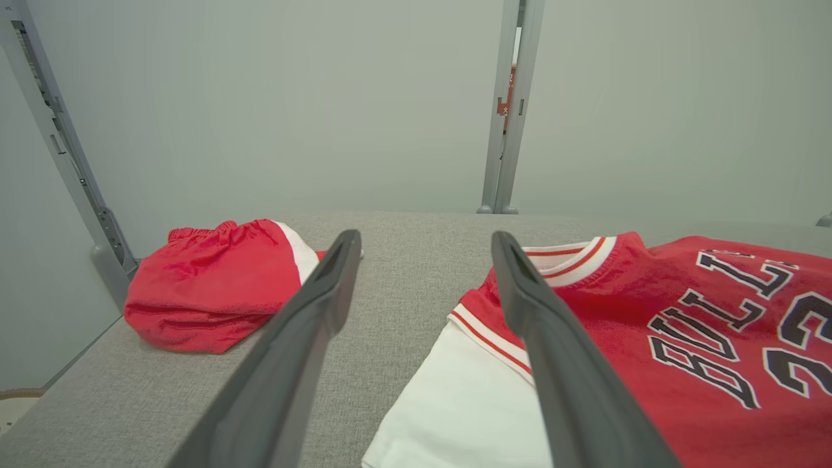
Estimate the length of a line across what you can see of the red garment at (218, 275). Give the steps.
Real span ≈ 16.3 cm
Edges: (158, 346), (267, 219)
Apparent span = sqrt((267 - 158)^2 + (346 - 219)^2) = 167 px
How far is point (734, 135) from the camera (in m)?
0.710
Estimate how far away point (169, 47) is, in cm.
62.7
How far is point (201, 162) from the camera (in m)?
0.739
